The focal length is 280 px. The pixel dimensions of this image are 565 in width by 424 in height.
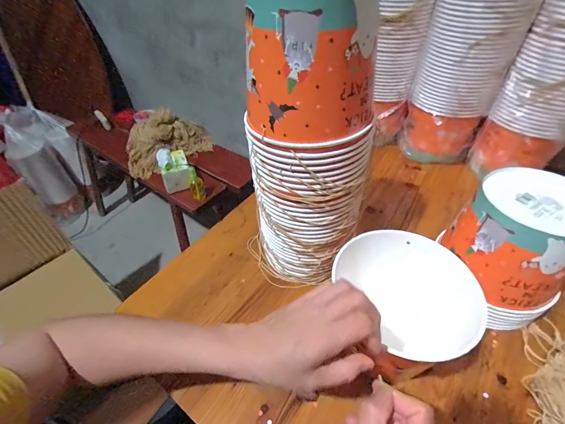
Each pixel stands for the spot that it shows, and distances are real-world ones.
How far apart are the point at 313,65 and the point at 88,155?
1525 millimetres

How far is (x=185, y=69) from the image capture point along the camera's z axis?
3.410 ft

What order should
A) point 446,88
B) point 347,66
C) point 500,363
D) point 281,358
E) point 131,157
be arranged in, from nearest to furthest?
point 281,358 < point 347,66 < point 500,363 < point 446,88 < point 131,157

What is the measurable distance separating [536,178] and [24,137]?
1767mm

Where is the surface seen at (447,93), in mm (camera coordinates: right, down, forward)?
(345, -248, 586)

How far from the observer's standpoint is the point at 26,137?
126.7 cm

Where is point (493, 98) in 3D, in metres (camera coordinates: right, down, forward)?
(0.438, -0.236, 0.583)

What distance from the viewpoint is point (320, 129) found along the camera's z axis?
0.302 m

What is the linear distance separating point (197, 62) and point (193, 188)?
19.26 inches

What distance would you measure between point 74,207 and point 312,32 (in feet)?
5.419

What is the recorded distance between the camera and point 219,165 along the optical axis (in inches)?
51.25

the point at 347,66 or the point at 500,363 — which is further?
the point at 500,363

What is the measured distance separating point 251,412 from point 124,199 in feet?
5.221

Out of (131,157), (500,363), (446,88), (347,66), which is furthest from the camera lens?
(131,157)

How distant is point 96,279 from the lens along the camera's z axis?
0.945m

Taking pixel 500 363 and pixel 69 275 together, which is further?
pixel 69 275

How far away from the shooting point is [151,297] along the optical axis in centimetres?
46.9

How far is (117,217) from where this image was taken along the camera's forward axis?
5.318ft

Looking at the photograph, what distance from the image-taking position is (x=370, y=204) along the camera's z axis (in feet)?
2.010

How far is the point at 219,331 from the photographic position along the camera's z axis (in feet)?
0.979

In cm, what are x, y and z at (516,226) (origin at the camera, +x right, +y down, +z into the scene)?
(27.1, 1.6, 32.6)

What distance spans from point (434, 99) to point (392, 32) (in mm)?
169

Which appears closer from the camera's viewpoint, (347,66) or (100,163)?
(347,66)
